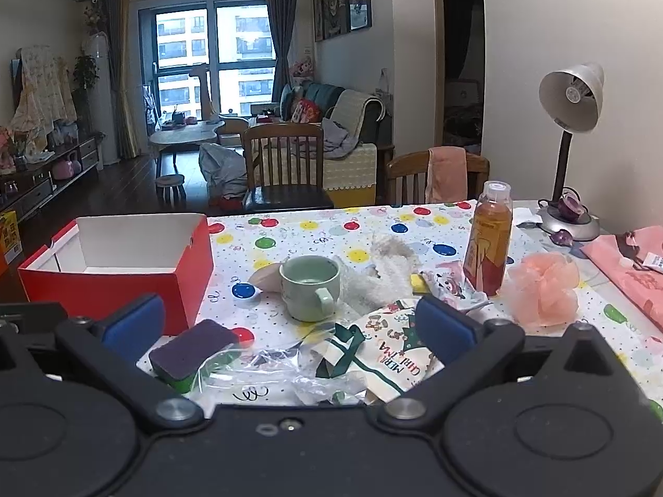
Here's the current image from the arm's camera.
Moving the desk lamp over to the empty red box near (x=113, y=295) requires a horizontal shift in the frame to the left.
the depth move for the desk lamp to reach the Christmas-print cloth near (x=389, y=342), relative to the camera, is closer
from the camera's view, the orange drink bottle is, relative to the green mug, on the right.
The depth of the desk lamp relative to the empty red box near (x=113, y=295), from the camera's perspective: farther.
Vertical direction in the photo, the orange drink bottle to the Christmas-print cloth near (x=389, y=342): down.
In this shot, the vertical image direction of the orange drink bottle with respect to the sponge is up.
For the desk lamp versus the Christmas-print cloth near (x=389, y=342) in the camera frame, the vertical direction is up.
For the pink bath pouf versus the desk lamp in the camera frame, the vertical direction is down.
